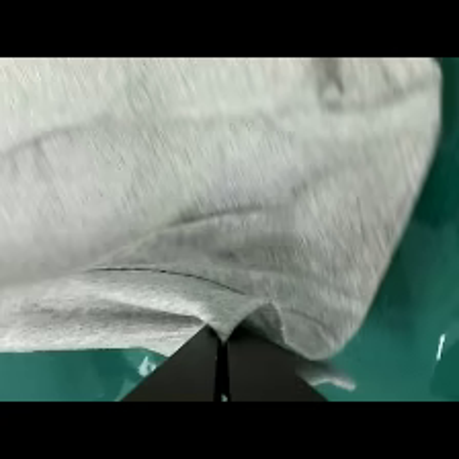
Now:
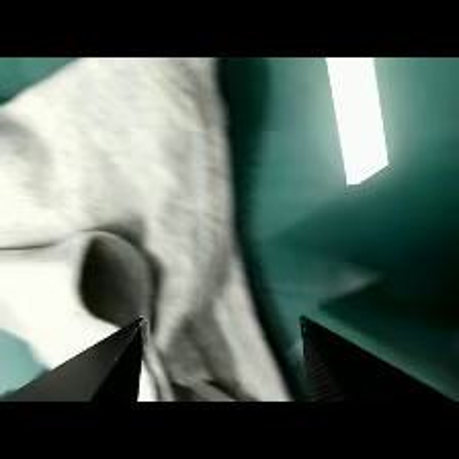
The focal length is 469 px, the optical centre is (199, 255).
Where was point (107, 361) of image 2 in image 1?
on the gripper
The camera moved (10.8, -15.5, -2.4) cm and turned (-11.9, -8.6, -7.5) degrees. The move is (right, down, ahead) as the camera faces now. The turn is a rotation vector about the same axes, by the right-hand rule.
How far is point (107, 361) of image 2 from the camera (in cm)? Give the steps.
In image 1: it moves with the camera, so can't triangulate
Depth ≈ 12.9 cm
